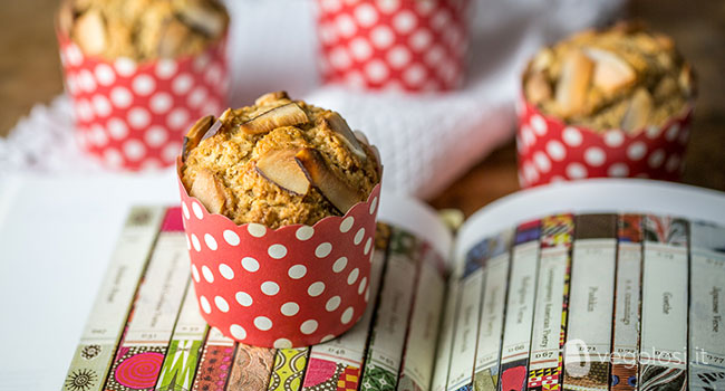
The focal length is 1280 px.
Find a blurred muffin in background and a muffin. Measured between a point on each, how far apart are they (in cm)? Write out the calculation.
Blurred muffin in background: at (610, 78), depth ~ 49.4 cm
Muffin: at (279, 221), depth ~ 39.0 cm
Difference across the image ~ 13.2 cm
Depth difference = 49.4 - 39.0 = 10.4 cm
Total distance = sqrt(difference across the image**2 + depth difference**2) = sqrt(13.2**2 + 10.4**2) = 16.8 cm
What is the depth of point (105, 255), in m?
0.47
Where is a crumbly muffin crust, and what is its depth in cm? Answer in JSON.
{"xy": [252, 182], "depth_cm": 39.0}
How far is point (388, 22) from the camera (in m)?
0.58
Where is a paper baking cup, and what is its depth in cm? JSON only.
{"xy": [280, 274], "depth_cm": 39.8}
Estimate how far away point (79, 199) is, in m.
0.50
